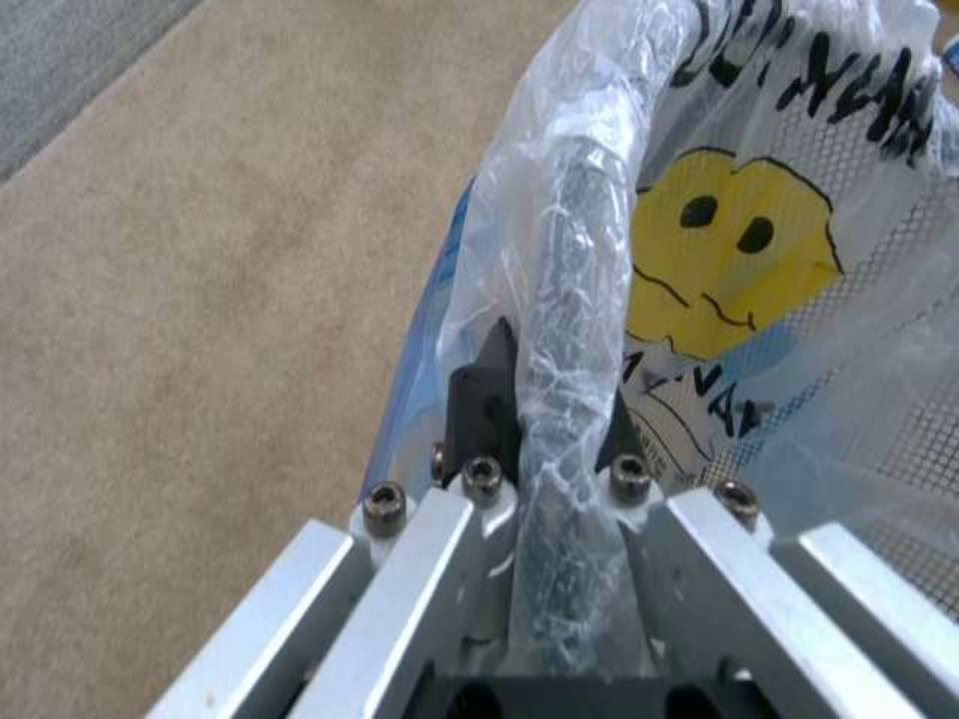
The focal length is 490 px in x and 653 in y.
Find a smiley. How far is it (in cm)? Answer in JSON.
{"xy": [734, 248], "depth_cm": 18.9}
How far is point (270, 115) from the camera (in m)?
0.64
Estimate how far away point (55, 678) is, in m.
0.35
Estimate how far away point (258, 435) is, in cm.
45.9
